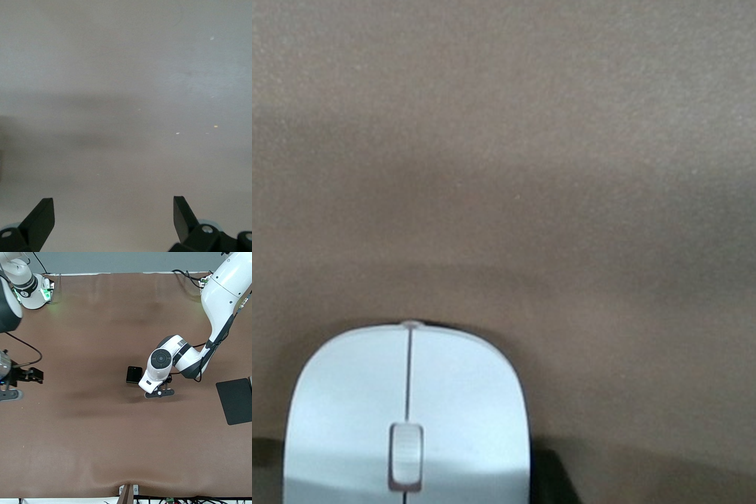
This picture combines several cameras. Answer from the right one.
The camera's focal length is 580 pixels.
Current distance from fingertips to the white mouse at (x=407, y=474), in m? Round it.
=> 0.04 meters
